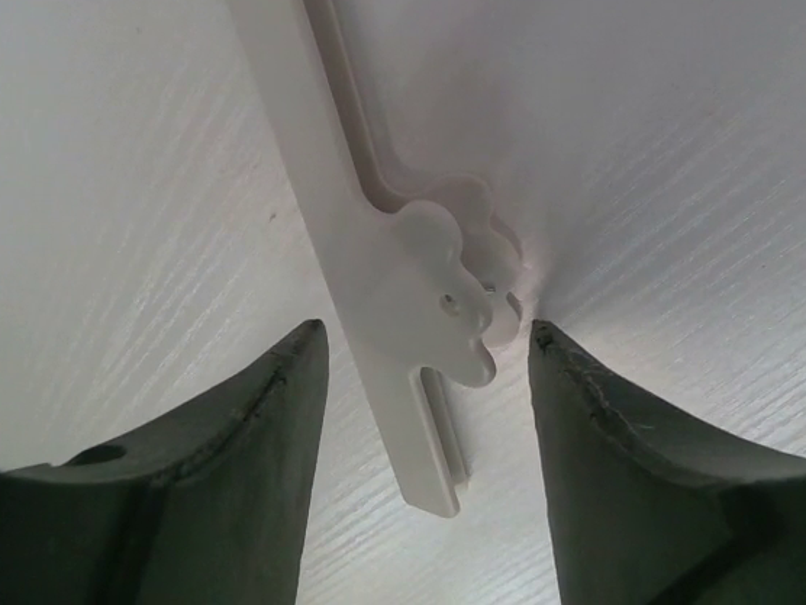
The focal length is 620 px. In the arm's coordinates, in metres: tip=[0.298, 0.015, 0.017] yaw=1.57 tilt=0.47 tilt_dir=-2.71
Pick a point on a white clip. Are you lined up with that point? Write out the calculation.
White clip: at (419, 263)
Spot straight below the gripper: (427, 333)
Error right in the image ≈ 0.000 m
Error up in the image ≈ 0.022 m
Image right, in the arm's axes = (cos(yaw), sin(yaw)) = (cos(1.57), sin(1.57)) = (0.001, 1.000)
Image up, in the arm's axes = (-sin(yaw), cos(yaw)) = (-1.000, 0.001)
Move = error right * image right + error up * image up = 0.000 * (0.001, 1.000) + 0.022 * (-1.000, 0.001) = (-0.022, 0.000) m
Goal = tip + move = (0.298, 0.015) + (-0.022, 0.000) = (0.276, 0.015) m
Distance to move = sqrt((-0.022)^2 + 0.000^2) = 0.022 m
Lined up (within 0.02 m)? 0.022 >= 0.02, so no
